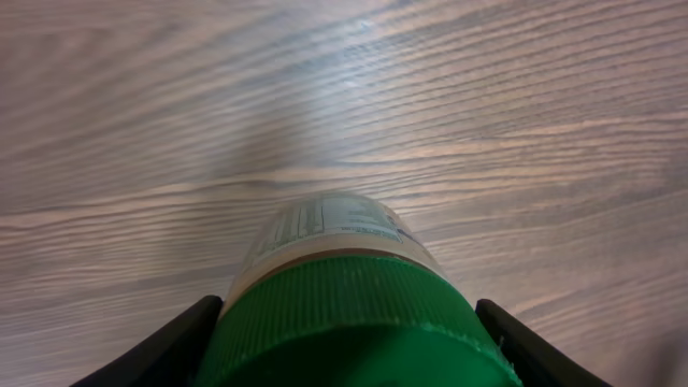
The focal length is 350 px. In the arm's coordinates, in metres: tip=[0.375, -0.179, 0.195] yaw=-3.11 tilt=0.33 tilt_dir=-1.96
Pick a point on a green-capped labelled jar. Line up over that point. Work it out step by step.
Green-capped labelled jar: pixel (342, 316)
Going straight down, the gripper lands at: (310, 197)
Error right in the image ≈ -0.004 m
Error up in the image ≈ 0.019 m (measured in the arm's xy plane; from this camera angle, the point appears below the landing spot)
Image right, in the arm's axes = (cos(yaw), sin(yaw)) = (cos(-3.11), sin(-3.11)) = (-1.000, -0.032)
Image up, in the arm's axes = (-sin(yaw), cos(yaw)) = (0.032, -1.000)
Move = error right × image right + error up × image up = -0.004 × (-1.000, -0.032) + 0.019 × (0.032, -1.000) = (0.005, -0.019) m
Target = tip + move = (0.375, -0.179) + (0.005, -0.019) = (0.380, -0.198) m
Distance to move = √(0.005² + (-0.019)²) = 0.01965 m
Lined up before the move (within 0.02 m)? 0.01965 < 0.02, so yes
